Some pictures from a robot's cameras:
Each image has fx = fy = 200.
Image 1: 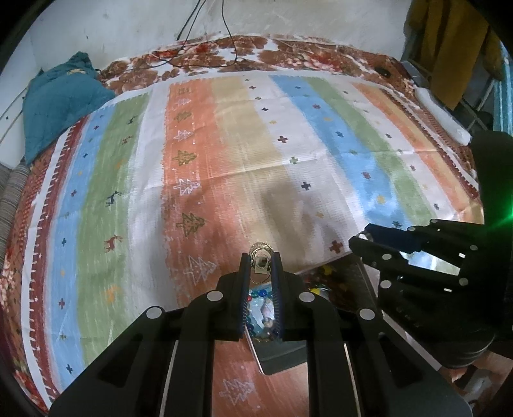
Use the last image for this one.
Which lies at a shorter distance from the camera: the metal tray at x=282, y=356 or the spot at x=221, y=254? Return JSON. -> {"answer": "metal tray at x=282, y=356"}
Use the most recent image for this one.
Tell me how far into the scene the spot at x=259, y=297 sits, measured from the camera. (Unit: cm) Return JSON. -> {"answer_cm": 21.8}
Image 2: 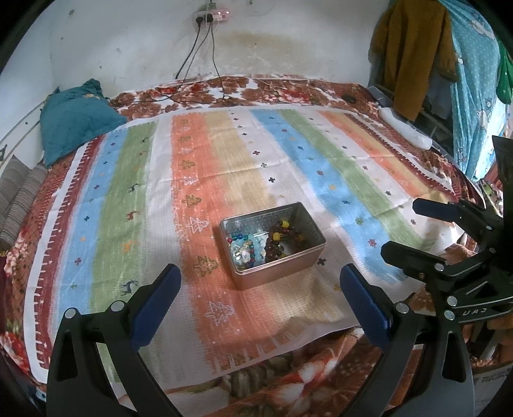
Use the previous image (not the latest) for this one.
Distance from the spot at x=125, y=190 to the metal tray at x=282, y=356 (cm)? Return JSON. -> {"answer_cm": 34.7}
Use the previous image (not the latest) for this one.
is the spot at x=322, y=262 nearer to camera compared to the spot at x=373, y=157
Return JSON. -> {"answer": true}
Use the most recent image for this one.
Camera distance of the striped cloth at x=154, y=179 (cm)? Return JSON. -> {"answer_cm": 41.7}
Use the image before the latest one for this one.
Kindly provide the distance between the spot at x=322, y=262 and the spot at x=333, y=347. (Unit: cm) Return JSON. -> {"answer_cm": 19.8}
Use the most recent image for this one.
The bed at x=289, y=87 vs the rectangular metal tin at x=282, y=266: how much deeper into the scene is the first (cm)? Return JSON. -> {"answer_cm": 65.3}
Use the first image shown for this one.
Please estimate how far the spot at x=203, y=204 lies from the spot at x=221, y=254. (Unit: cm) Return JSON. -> {"answer_cm": 8.2}
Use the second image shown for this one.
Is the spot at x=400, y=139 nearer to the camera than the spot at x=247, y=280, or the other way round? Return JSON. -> {"answer": "spot at x=247, y=280"}
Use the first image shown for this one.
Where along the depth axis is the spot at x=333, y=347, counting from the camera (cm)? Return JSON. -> {"answer_cm": 4.6}
